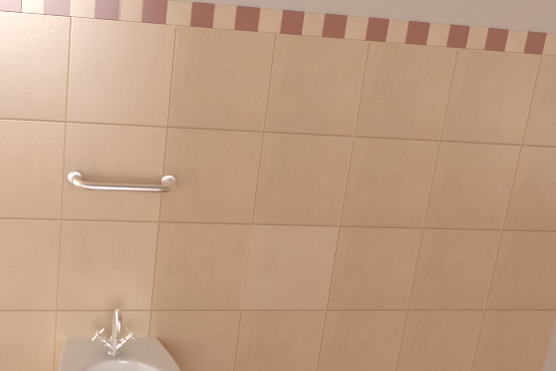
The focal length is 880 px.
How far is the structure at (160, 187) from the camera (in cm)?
233.1
